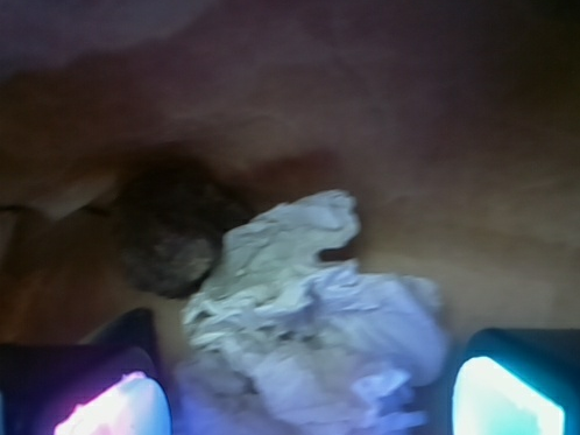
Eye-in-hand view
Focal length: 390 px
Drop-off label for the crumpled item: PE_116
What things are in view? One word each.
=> Paper, lump, gripper
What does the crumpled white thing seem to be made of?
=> It seems to be made of thin, soft paper, like tissue.
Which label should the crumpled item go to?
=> The crumpled item should go to PE_116.
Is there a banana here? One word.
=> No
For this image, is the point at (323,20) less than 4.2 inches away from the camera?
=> Yep.
